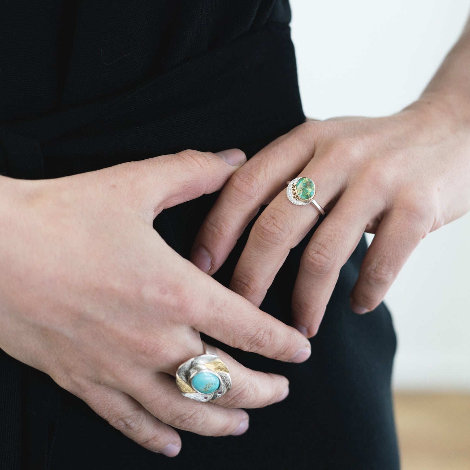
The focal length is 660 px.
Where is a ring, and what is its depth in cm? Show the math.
Location: (204, 376)
Edges: (181, 391), (224, 363)
Span in pixels = √((224 − 181)² + (391 − 363)²) = 51 px
Physical span ≈ 2.1 cm
Depth = focal length × physical span ÷ span in pixels = 660 × 2.1 ÷ 51 = 27.2 cm
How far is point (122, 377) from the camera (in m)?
0.266
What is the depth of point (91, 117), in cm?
27.9
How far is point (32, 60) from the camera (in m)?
0.274
